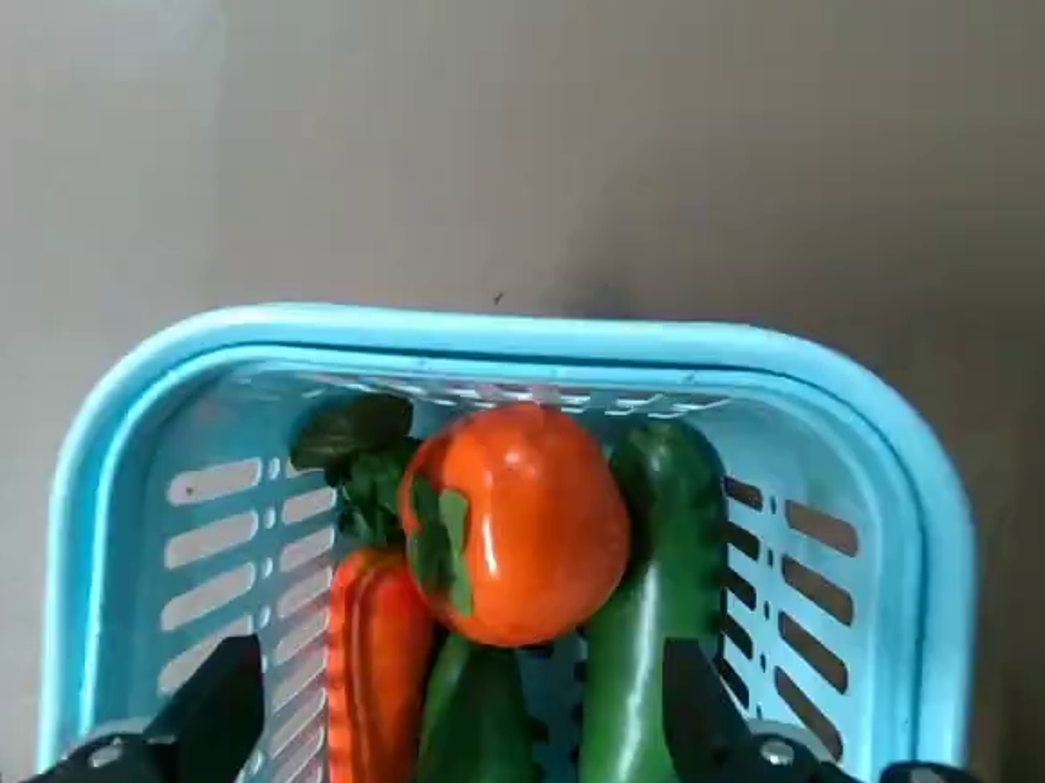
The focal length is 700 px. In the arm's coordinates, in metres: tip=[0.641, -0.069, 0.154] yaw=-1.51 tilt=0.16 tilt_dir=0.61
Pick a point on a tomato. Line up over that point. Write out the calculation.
Tomato: pixel (511, 527)
Where the gripper would land: (496, 578)
Error right in the image: about 0.005 m
Error up in the image: about 0.016 m
Image right, in the arm's axes = (cos(yaw), sin(yaw)) = (cos(-1.51), sin(-1.51)) = (0.061, -0.998)
Image up, in the arm's axes = (-sin(yaw), cos(yaw)) = (0.998, 0.061)
Move = error right * image right + error up * image up = 0.005 * (0.061, -0.998) + 0.016 * (0.998, 0.061) = (0.016, -0.004) m
Target = tip + move = (0.641, -0.069) + (0.016, -0.004) = (0.657, -0.073) m
Length of the move = sqrt(0.016^2 + (-0.004)^2) = 0.016 m
Lined up to begin with (within 0.02 m)? 0.016 < 0.02, so yes
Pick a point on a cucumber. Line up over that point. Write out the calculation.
Cucumber: pixel (639, 650)
Where the gripper would land: (496, 578)
Error right in the image: about 0.049 m
Error up in the image: about -0.036 m
Image right, in the arm's axes = (cos(yaw), sin(yaw)) = (cos(-1.51), sin(-1.51)) = (0.061, -0.998)
Image up, in the arm's axes = (-sin(yaw), cos(yaw)) = (0.998, 0.061)
Move = error right * image right + error up * image up = 0.049 * (0.061, -0.998) + (-0.036) * (0.998, 0.061) = (-0.033, -0.051) m
Target = tip + move = (0.641, -0.069) + (-0.033, -0.051) = (0.608, -0.120) m
Length of the move = sqrt((-0.033)^2 + (-0.051)^2) = 0.061 m
Lined up to begin with (within 0.02 m)? 0.061 >= 0.02, so no
